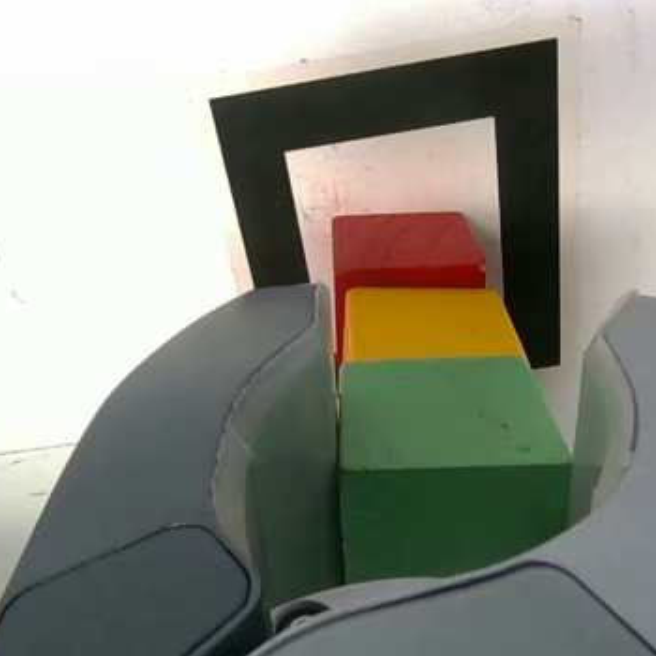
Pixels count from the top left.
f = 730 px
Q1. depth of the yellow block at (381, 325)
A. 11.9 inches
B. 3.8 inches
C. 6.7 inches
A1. C.

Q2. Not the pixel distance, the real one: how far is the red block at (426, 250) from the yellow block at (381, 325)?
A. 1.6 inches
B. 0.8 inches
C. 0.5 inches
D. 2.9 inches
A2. A.

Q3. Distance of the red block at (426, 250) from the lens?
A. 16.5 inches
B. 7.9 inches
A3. B.

